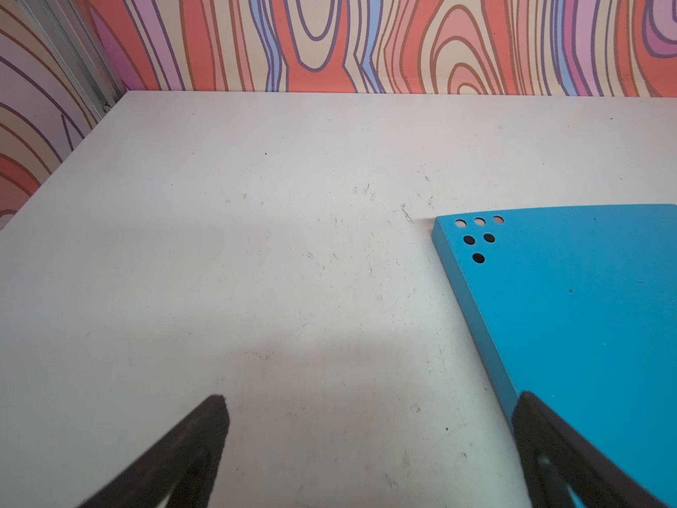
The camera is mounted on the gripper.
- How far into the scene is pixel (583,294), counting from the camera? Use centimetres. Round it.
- 17 cm
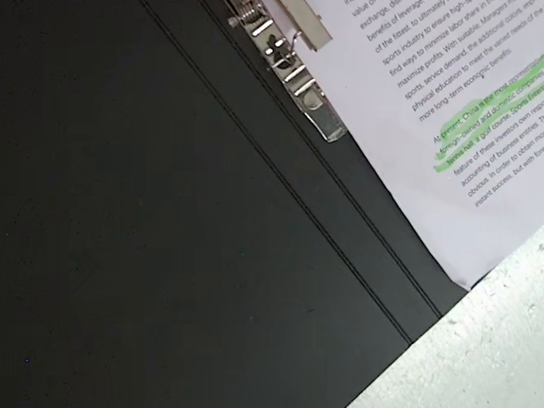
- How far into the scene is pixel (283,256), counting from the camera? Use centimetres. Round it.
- 27 cm
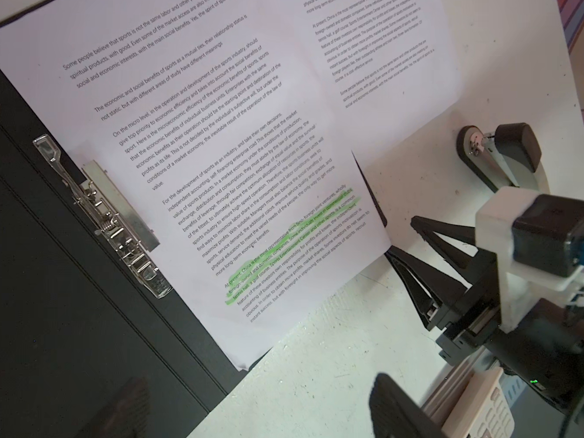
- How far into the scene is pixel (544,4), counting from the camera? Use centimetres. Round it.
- 48 cm
